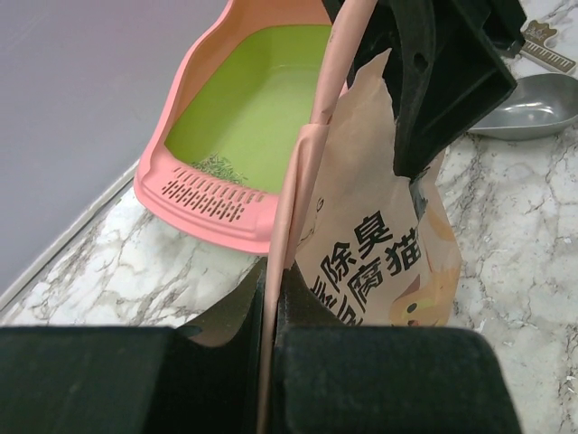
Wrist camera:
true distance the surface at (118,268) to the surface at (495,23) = 512 mm
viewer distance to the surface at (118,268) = 507 mm
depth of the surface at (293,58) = 576 mm
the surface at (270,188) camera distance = 493 mm
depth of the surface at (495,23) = 172 mm
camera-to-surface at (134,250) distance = 515 mm
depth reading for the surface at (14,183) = 499 mm
